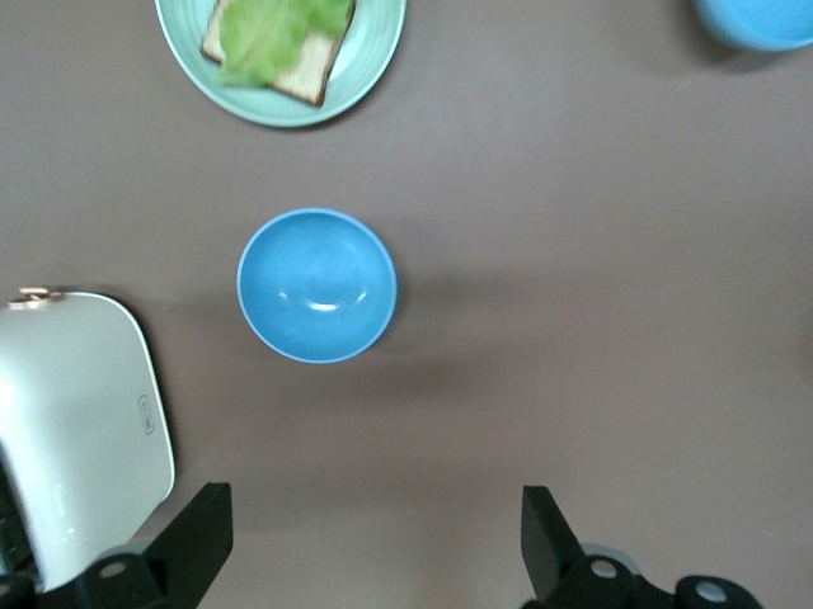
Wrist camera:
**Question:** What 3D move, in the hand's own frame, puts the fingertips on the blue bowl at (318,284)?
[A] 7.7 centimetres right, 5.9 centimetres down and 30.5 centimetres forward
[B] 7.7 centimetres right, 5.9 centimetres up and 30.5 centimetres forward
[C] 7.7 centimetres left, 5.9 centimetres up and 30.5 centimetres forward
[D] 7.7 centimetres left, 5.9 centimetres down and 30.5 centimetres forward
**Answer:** [C]

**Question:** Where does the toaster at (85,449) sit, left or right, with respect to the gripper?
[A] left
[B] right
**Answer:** [A]

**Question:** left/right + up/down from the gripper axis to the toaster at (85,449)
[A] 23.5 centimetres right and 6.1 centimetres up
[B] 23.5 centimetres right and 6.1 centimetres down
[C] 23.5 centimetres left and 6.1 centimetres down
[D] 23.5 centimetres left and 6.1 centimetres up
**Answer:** [C]

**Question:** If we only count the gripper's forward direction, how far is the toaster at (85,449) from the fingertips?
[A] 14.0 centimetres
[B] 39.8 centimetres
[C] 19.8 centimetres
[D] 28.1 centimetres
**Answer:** [C]

